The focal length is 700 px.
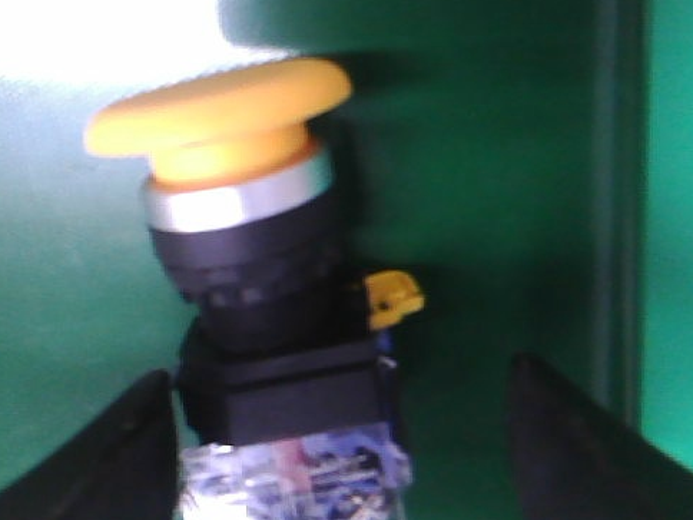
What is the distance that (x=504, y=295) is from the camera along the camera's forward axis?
140 millimetres

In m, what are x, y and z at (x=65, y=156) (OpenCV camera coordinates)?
(-0.052, -0.019, 0.129)

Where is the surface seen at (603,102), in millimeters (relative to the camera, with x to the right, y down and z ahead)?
(47, -29, 131)

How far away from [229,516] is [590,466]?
0.205 feet

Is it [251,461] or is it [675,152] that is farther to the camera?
[675,152]

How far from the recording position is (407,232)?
0.442 ft

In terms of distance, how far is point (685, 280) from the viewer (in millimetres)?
206

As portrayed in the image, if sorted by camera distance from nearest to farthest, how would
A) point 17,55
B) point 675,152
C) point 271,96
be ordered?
1. point 271,96
2. point 17,55
3. point 675,152

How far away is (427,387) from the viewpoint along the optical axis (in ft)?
0.48

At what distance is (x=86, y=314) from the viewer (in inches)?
5.48

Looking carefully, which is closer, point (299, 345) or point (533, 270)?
point (299, 345)

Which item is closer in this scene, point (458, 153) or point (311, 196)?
point (311, 196)

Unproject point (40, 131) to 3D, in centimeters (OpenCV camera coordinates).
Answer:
(-5.6, -2.4, 12.8)

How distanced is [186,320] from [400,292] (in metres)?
0.04

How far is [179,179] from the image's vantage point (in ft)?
0.34

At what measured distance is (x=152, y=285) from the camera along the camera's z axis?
0.14 metres

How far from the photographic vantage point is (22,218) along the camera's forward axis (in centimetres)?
13.3

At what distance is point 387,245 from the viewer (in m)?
0.14

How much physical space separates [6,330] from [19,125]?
0.135 feet

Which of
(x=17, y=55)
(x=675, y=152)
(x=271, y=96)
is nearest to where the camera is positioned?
(x=271, y=96)

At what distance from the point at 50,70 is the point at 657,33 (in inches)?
5.83

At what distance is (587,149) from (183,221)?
0.252 feet
